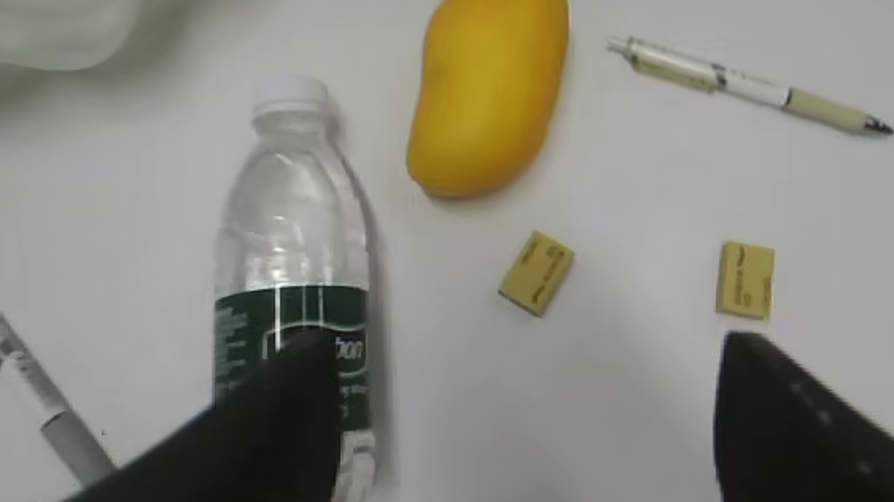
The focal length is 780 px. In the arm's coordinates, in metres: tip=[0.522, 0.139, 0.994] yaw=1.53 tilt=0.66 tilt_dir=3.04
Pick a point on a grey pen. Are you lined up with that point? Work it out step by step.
Grey pen: pixel (61, 428)
Where the gripper would land if it went straight down: (493, 410)
Offset right in the image ≈ -0.171 m
Offset up in the image ≈ -0.008 m
Image right, in the arm's axes = (cos(yaw), sin(yaw)) = (cos(1.53), sin(1.53)) = (0.041, 0.999)
Image up, in the arm's axes = (-sin(yaw), cos(yaw)) = (-0.999, 0.041)
Move = offset right × image right + offset up × image up = -0.171 × (0.041, 0.999) + (-0.008) × (-0.999, 0.041) = (0.001, -0.171) m
New position = tip + move = (0.522, 0.139) + (0.001, -0.171) = (0.523, -0.032) m
Distance to move = √(0.001² + (-0.171)²) = 0.171 m
Lined up (within 0.02 m)? 0.171 ≥ 0.02, so no
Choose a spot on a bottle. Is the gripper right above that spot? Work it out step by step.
Bottle: pixel (291, 247)
Where the gripper would land if it went straight down: (493, 410)
Offset right in the image ≈ -0.076 m
Offset up in the image ≈ 0.057 m
Image right, in the arm's axes = (cos(yaw), sin(yaw)) = (cos(1.53), sin(1.53)) = (0.041, 0.999)
Image up, in the arm's axes = (-sin(yaw), cos(yaw)) = (-0.999, 0.041)
Move = offset right × image right + offset up × image up = -0.076 × (0.041, 0.999) + 0.057 × (-0.999, 0.041) = (-0.060, -0.074) m
New position = tip + move = (0.522, 0.139) + (-0.060, -0.074) = (0.462, 0.065) m
Distance to move = √((-0.060)² + (-0.074)²) = 0.095 m
Lined up (within 0.02 m)? 0.095 ≥ 0.02, so no
